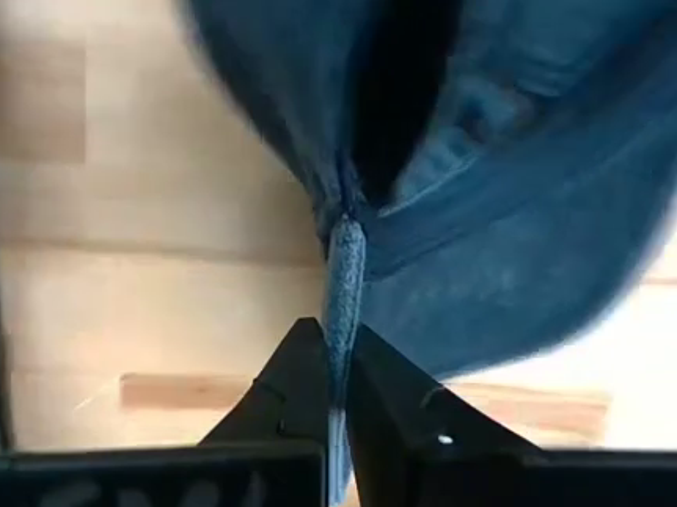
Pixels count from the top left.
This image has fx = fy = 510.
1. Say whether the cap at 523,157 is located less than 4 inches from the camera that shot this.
No
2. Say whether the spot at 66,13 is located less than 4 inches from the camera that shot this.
No
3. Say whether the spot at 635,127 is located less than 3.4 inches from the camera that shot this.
No
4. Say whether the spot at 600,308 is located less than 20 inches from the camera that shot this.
Yes
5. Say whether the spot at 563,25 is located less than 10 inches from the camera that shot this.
Yes
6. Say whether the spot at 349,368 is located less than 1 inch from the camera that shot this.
No
